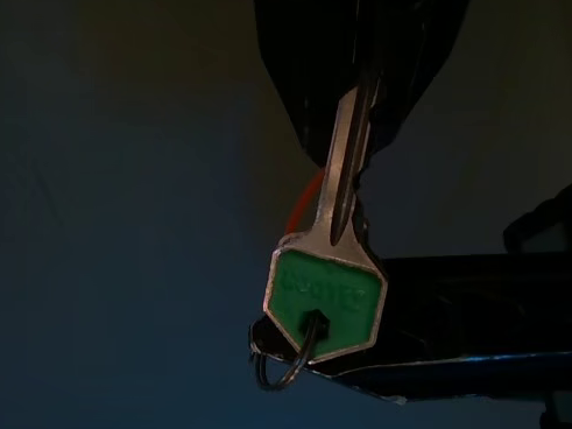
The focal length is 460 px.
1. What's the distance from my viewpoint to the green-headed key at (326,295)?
8.5 cm
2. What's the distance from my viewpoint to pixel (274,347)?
9.2 cm
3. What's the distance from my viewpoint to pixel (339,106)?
7.8 cm
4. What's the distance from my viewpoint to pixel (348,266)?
8.3 cm
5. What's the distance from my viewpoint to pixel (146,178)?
24.4 cm
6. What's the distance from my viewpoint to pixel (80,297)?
21.6 cm
